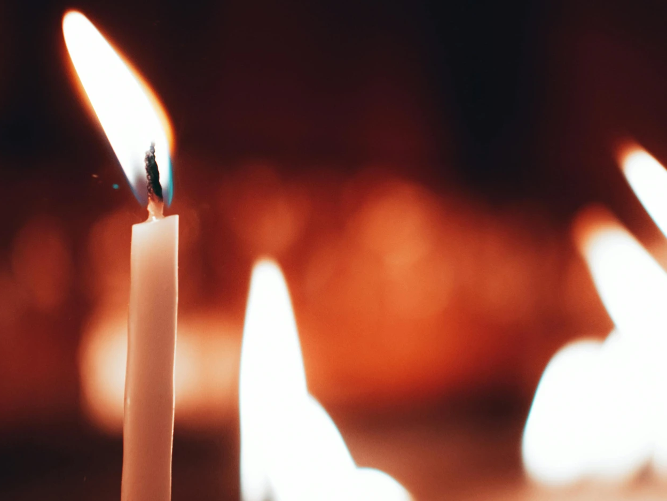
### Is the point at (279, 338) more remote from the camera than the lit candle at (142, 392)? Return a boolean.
True

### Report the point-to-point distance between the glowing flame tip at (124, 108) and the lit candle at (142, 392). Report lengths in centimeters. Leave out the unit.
4.9

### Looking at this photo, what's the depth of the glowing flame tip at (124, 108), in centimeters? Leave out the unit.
28.2

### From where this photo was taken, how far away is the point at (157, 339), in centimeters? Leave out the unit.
26.3

